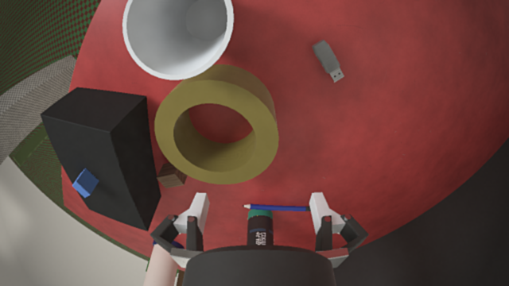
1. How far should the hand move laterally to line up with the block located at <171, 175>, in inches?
left 4.4 inches
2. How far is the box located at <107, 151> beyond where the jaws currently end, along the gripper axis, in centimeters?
~2.0 centimeters
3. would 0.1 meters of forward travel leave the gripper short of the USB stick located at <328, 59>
no
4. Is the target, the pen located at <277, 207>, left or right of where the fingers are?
right
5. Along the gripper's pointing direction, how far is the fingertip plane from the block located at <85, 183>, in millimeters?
~6 millimeters
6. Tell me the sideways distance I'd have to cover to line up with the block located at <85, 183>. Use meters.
left 0.195 meters
